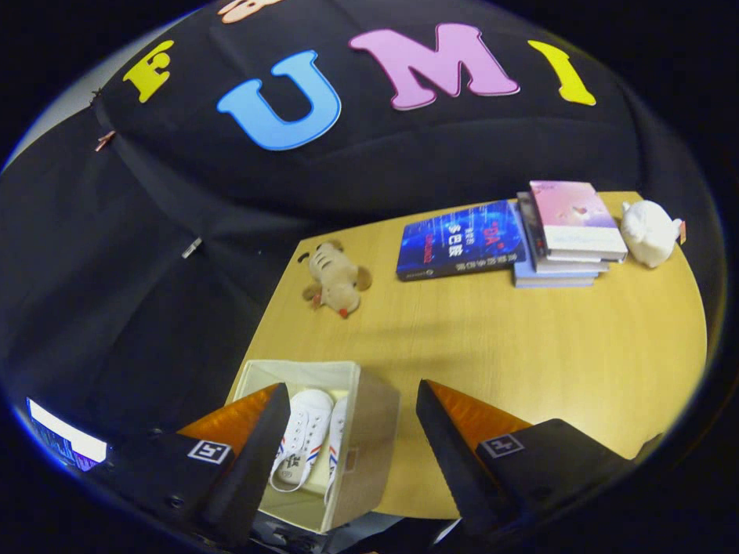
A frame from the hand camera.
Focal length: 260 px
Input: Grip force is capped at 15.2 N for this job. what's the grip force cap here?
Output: The grip force is capped at 15.2 N.
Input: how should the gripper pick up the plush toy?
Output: gentle squeeze around its body
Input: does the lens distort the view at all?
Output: yes, strong fisheye curvature
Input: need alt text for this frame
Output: Fisheye view of a gripper over a wooden table with books, a plush toy and a box of white shoes.
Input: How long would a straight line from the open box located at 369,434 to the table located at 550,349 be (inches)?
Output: 12.2 inches
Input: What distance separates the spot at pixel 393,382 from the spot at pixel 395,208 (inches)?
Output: 23.1 inches
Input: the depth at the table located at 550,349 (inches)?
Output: 12.7 inches
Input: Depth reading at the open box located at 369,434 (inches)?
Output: 10.0 inches
